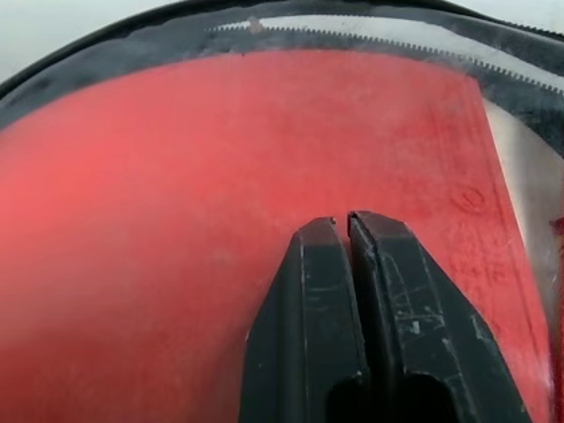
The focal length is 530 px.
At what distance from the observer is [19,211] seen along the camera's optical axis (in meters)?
0.115

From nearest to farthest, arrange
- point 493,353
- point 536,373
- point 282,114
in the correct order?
1. point 493,353
2. point 536,373
3. point 282,114

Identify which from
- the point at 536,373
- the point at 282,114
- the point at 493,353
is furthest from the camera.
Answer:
the point at 282,114

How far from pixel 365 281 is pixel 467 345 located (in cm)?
1.7

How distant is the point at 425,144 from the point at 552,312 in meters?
0.043

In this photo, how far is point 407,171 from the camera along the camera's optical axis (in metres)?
0.115

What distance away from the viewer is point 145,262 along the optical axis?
107 mm

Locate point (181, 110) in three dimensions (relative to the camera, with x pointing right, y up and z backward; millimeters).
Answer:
(-24, 25, -128)

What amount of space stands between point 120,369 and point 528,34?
121 millimetres

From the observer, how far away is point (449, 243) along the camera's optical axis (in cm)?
10.7

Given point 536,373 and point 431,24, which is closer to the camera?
point 536,373

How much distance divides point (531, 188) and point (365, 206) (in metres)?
0.038

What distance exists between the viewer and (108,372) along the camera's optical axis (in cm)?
9.8

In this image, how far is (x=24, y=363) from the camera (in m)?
0.100

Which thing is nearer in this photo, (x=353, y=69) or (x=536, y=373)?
(x=536, y=373)

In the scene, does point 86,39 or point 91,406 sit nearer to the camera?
point 91,406

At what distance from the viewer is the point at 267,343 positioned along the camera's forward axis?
69 millimetres

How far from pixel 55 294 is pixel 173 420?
0.034 meters

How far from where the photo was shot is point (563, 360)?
0.308ft

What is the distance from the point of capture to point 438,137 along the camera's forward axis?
0.120 meters

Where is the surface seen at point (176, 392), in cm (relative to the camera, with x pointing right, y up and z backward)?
(-1.8, -3.2, -9.5)

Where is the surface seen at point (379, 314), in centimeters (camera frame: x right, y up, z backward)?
(1.3, -1.3, -6.9)

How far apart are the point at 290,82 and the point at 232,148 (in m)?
0.025
